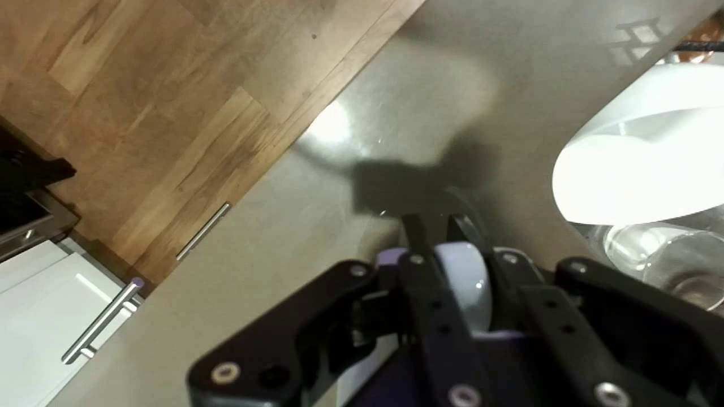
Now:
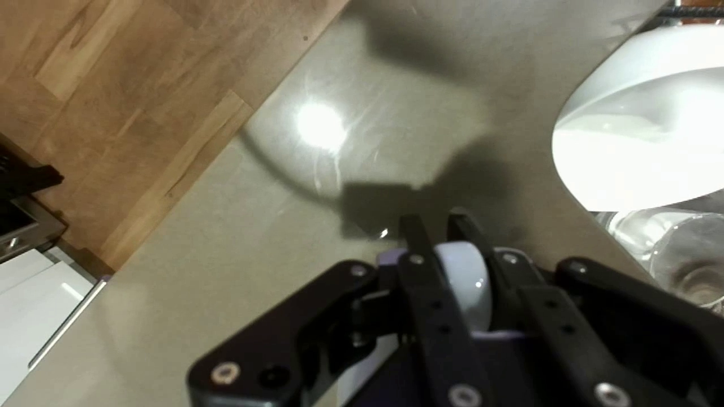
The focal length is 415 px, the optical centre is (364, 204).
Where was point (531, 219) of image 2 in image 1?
[531, 246]
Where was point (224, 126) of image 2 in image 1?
[233, 123]
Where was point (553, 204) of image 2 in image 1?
[551, 234]
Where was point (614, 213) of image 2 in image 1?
[610, 227]
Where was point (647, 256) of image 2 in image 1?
[641, 267]
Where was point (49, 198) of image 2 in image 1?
[62, 190]
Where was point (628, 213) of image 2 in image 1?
[625, 227]
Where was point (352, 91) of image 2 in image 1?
[373, 132]
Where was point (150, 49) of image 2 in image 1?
[161, 46]
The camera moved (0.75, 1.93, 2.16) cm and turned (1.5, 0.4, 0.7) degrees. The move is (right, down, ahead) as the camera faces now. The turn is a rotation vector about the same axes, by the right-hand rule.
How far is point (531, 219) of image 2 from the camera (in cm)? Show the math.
In image 1: (531, 246)
Lens distortion: small
With the camera's turn undone = (531, 246) rotated by (-1.5, -0.4, -0.7) degrees = (529, 255)
Disparity in y = 255 - 219 = 36 px
Pixels from centre = 255 - 204 = 51 px
Depth = (focal length × move down - pixels from centre × move ahead) / disparity = (415 × 1.93 - 51 × 2.16) / 36 = (800.95 - 110.16) / 36 = 690.79 / 36 = 19.2 cm
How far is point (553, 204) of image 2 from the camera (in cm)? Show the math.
In image 1: (551, 234)
Lens distortion: small
With the camera's turn undone = (551, 234) rotated by (-1.5, -0.4, -0.7) degrees = (548, 243)
Disparity in y = 243 - 204 = 39 px
Pixels from centre = 243 - 204 = 39 px
Depth = (focal length × move down - pixels from centre × move ahead) / disparity = (415 × 1.93 - 39 × 2.16) / 39 = (800.95 - 84.24) / 39 = 716.71 / 39 = 18.4 cm
